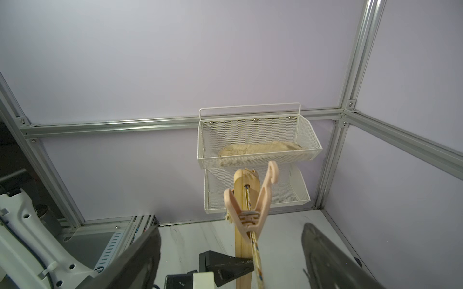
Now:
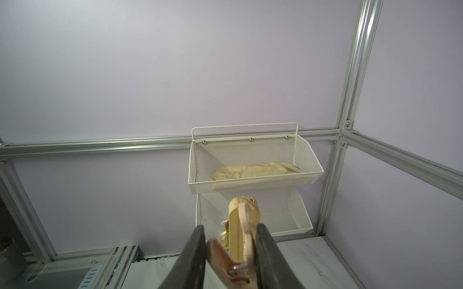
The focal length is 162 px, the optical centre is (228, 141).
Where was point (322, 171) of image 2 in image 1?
[320, 148]
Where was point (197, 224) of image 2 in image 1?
[205, 196]
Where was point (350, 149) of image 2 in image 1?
[351, 128]
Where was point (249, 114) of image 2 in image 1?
[253, 95]
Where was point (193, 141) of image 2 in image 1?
[200, 121]
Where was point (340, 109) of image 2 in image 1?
[343, 89]
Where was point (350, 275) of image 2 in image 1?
[343, 241]
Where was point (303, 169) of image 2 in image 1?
[304, 147]
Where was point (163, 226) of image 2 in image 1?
[175, 198]
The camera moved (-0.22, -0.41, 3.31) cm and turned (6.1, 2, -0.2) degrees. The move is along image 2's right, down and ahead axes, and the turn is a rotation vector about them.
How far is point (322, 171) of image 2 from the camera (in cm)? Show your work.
In image 1: (320, 148)
Lens distortion: small
Corrected for the turn = (320, 148) rotated by (-6.1, -2, 0.2) degrees = (314, 165)
Parallax in x = 314 − 322 = -8 px, too small to triangulate
Depth ≈ 38.5 cm
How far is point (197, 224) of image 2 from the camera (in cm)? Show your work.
In image 1: (205, 196)
Lens distortion: small, but non-square pixels can throw off triangulation
Depth ≈ 45.1 cm
